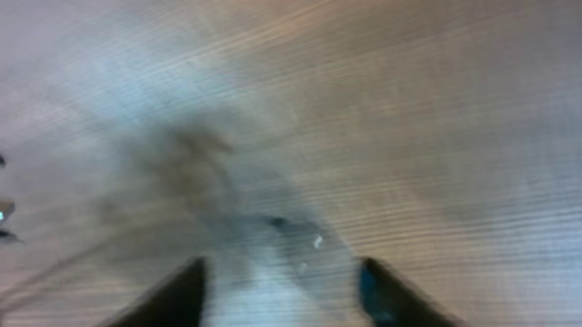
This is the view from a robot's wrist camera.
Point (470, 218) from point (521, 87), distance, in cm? about 7.7 cm
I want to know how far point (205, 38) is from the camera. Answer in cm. about 19.6 cm
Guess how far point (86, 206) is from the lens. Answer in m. about 0.254 m
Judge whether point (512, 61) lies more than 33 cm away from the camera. no
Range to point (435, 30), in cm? about 16.0 cm
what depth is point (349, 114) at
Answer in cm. about 18.1 cm
